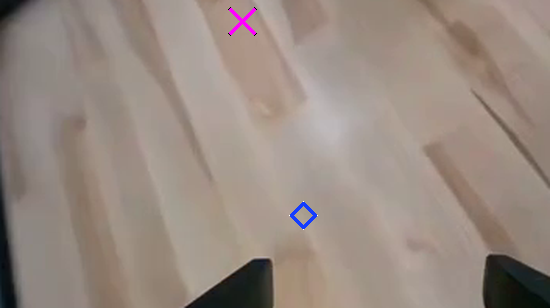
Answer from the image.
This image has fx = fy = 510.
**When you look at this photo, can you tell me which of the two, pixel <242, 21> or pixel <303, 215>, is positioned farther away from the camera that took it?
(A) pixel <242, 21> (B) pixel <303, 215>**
A

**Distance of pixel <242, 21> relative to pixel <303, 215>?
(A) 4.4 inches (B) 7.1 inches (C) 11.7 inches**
B

